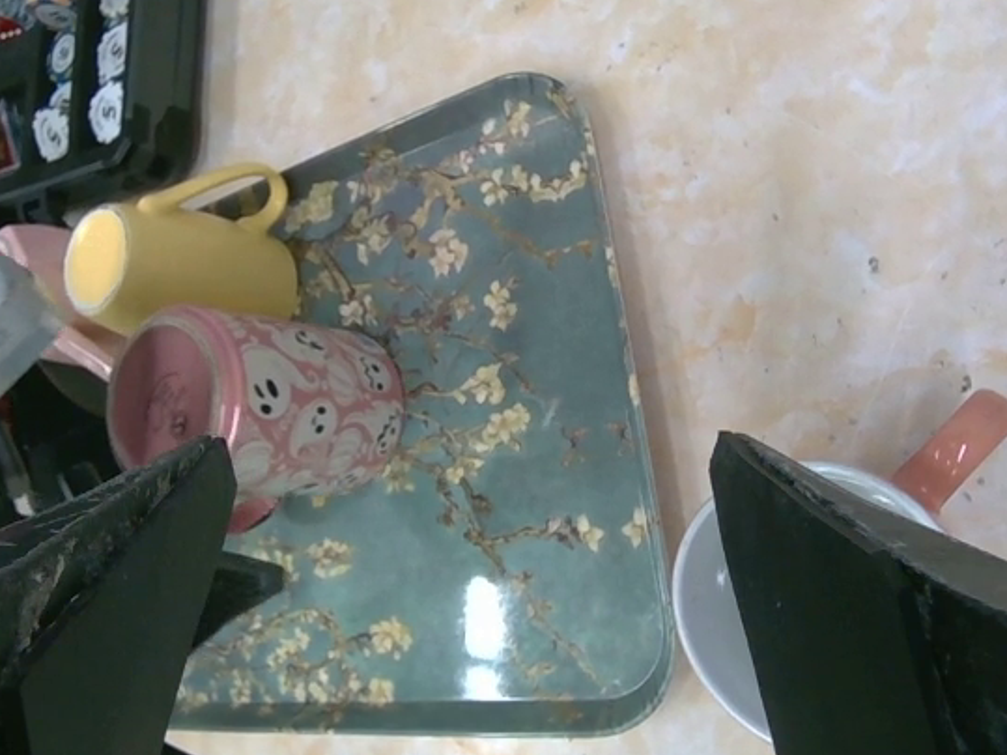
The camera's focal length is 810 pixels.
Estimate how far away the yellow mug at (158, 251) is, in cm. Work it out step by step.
Real size ≈ 11.3 cm
Edge pixels: (65, 261), (278, 239)
Size in the image = √((278 − 65)² + (261 − 239)²) = 214 px
Depth = focal length × real size ÷ size in the image = 810 × 11.3 ÷ 214 = 42.8 cm
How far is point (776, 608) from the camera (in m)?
0.118
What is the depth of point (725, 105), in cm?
36.1
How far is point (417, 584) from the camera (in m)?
0.407
